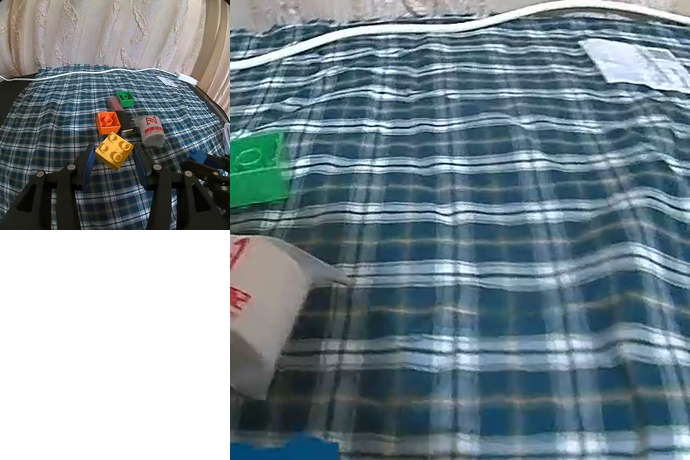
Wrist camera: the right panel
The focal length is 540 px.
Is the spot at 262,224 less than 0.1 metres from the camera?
Nope
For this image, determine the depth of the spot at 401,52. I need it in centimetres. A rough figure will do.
Around 38 centimetres
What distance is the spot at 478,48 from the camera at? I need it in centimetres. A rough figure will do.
Around 38 centimetres
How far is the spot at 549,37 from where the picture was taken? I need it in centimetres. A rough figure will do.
Around 40 centimetres
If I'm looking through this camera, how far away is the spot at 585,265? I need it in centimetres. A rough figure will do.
Around 21 centimetres
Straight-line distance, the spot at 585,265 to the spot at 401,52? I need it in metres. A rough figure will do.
Around 0.24 metres
